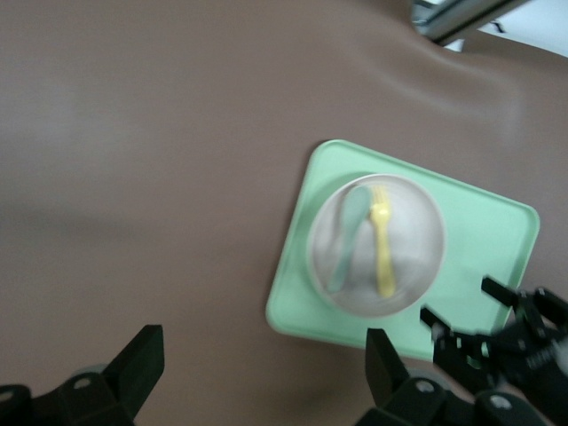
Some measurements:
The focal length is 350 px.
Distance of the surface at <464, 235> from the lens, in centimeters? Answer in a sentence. The distance from the camera to the surface at <464, 235> is 50.2 cm.
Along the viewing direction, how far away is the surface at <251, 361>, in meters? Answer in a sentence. Along the camera's viewing axis, the surface at <251, 361> is 0.463 m out.
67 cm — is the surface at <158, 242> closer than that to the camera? Yes.
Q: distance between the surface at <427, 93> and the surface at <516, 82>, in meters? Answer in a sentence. The surface at <427, 93> and the surface at <516, 82> sit about 0.144 m from each other.
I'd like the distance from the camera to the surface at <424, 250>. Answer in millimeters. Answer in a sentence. The camera is separated from the surface at <424, 250> by 481 mm.
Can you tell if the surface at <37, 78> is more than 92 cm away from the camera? No.
